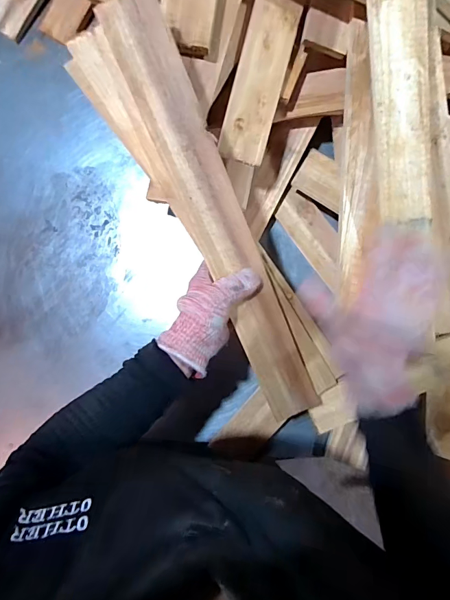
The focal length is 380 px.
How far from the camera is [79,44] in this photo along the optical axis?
1.216 feet

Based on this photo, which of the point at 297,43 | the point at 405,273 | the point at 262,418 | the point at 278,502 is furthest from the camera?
the point at 262,418

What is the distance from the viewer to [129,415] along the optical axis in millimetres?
394

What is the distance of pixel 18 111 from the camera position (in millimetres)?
640

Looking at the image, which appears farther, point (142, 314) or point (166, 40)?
point (142, 314)

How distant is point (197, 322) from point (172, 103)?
226 millimetres

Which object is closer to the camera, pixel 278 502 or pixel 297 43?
pixel 278 502

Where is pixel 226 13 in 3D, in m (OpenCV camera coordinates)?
(0.002, -0.333, 0.432)

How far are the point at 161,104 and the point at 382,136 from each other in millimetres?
255

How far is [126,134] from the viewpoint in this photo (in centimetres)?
40.1

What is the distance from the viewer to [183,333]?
1.361 ft

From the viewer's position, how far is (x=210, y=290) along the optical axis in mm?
418

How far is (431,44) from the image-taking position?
1.364 ft

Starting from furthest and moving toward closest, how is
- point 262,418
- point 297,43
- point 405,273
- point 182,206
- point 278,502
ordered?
point 262,418, point 297,43, point 182,206, point 405,273, point 278,502

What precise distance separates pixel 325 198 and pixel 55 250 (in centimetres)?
43.4

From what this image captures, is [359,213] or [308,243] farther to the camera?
[308,243]

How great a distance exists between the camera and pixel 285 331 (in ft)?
1.532

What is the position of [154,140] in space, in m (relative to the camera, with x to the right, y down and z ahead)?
(-0.073, -0.165, 0.392)

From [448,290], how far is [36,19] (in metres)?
0.769

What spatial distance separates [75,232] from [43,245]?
5.8 centimetres

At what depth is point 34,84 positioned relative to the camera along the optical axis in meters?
0.642

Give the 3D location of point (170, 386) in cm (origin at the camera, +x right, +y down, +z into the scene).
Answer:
(-5.8, 9.1, 41.2)

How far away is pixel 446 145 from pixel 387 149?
7.7cm
